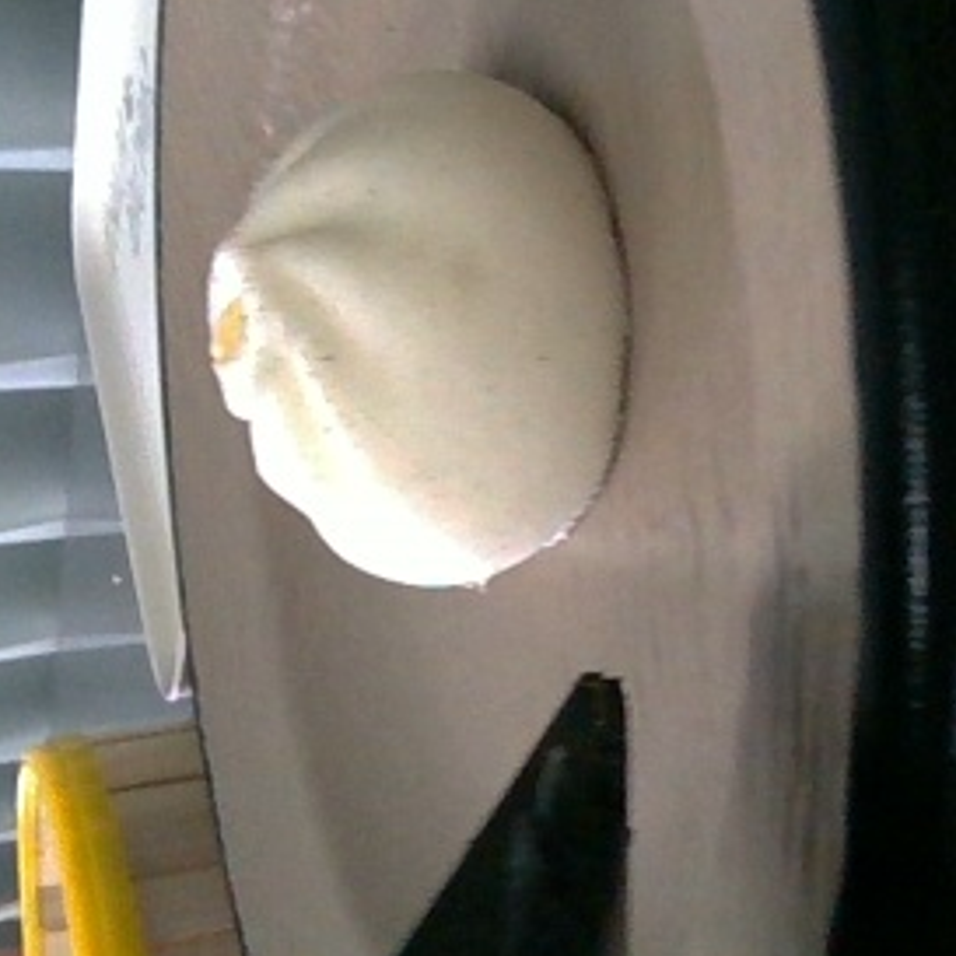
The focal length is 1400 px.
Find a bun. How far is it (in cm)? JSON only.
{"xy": [421, 334], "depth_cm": 13.7}
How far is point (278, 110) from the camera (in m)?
0.234
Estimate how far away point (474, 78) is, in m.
0.153
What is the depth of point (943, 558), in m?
0.067
